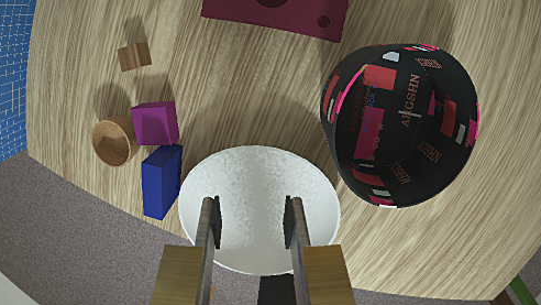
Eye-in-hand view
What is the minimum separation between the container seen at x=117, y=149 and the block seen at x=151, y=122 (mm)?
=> 6
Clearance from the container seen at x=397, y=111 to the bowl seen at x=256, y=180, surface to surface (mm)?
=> 17
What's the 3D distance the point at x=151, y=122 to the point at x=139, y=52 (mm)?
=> 73
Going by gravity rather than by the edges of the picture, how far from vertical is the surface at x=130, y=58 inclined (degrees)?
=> 90
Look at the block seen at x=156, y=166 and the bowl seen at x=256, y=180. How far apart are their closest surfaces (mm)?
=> 10
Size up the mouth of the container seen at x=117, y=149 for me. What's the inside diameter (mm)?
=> 54
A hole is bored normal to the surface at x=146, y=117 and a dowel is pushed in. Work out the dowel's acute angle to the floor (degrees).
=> 90
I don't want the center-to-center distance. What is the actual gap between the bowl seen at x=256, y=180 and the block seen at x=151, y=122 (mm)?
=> 35
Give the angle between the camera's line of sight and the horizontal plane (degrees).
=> 67
